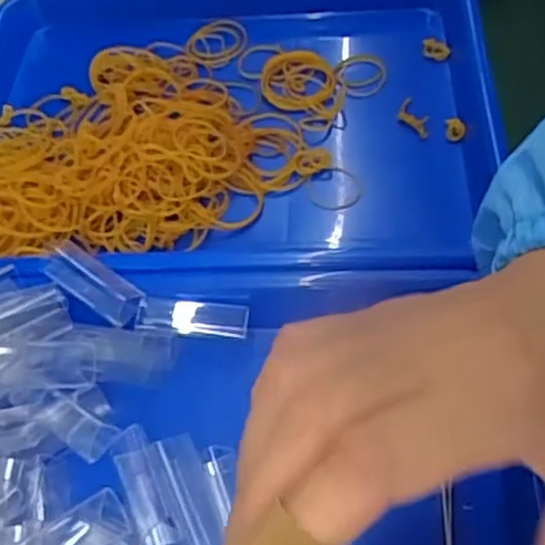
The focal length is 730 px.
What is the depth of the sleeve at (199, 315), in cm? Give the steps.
Edges: (136, 314), (248, 324)
Physical size ≈ 5.5 cm
Size in pixels = √((248 − 136)² + (324 − 314)²) = 112 px
Depth = focal length × physical size ÷ size in pixels = 730 × 5.5 ÷ 112 = 35.8 cm
